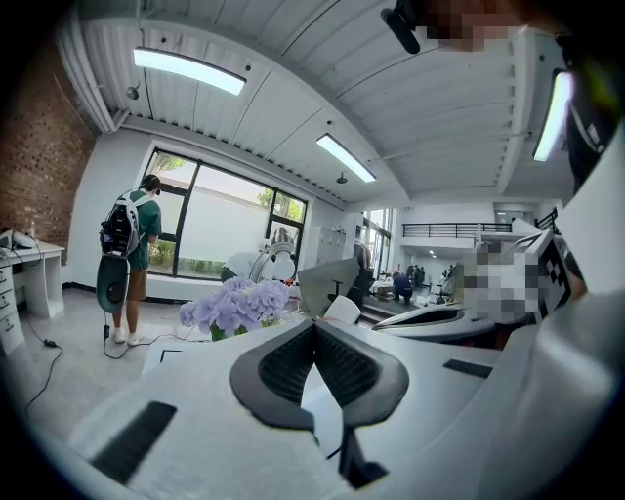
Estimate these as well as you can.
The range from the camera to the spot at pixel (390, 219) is 4.47 metres.
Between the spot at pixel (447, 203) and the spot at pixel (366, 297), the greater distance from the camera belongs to the spot at pixel (366, 297).
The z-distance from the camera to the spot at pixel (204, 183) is 2.22 metres.
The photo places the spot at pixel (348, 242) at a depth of 4.24 metres.
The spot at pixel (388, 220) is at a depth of 4.44 metres.
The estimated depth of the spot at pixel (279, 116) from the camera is 1.55 metres.
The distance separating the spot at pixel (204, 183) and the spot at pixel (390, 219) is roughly 5.05 metres.
